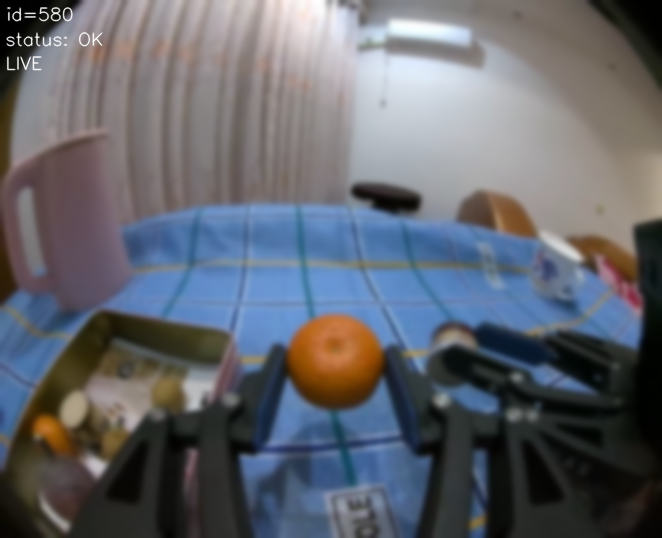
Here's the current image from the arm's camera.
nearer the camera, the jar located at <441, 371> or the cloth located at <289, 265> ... The jar
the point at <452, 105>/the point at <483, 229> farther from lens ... The point at <452, 105>
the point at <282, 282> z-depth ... 30 centimetres
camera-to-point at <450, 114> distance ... 182 centimetres
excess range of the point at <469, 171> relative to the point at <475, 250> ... 165 centimetres
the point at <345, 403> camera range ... 10 centimetres
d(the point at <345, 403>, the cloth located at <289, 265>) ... 25 centimetres
